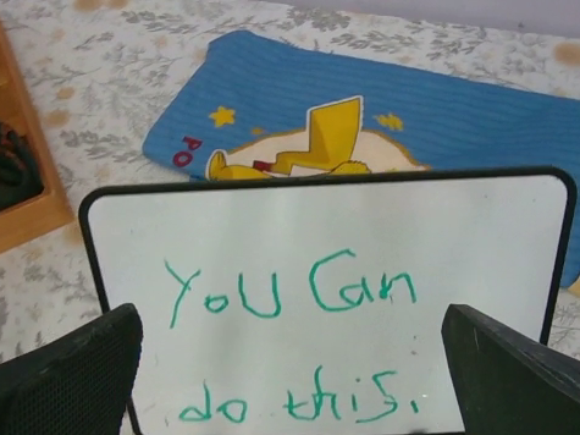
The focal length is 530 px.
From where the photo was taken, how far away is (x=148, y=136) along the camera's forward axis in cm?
55.6

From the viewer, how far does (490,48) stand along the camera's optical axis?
2.074ft

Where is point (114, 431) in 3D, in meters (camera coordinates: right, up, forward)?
(-0.043, -0.052, 0.125)

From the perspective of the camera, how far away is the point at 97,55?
665 millimetres

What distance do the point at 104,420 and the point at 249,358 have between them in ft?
0.809

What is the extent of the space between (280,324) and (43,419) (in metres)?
0.262

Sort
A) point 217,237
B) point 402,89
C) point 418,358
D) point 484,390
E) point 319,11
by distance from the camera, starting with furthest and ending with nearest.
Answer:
point 319,11
point 402,89
point 418,358
point 217,237
point 484,390

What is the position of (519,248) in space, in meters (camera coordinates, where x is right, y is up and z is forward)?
(0.142, -0.020, 0.323)

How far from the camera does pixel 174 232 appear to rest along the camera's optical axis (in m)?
0.323

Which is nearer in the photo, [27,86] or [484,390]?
[484,390]

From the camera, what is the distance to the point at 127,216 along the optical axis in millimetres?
319

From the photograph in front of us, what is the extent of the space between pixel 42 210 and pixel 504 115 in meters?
0.477

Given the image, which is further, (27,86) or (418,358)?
(27,86)

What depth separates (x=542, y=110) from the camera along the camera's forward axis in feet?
1.807

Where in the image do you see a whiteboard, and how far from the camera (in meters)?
(493, 258), 0.326 meters

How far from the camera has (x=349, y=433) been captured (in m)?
0.386

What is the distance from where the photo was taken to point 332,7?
684 mm

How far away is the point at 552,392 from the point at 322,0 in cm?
66.9
